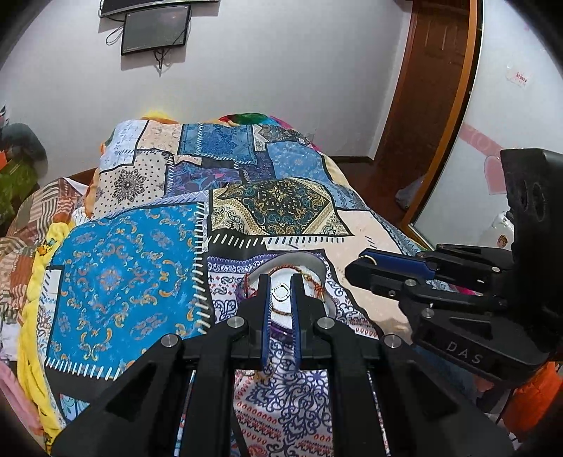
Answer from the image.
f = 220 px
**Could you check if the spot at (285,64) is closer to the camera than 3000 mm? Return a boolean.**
True

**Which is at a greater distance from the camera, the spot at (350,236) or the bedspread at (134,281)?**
The spot at (350,236)

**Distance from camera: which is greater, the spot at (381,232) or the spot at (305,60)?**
The spot at (305,60)

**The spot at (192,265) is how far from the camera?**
~232 mm

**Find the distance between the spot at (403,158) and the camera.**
~1732 mm

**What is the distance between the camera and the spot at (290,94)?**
~1390 mm

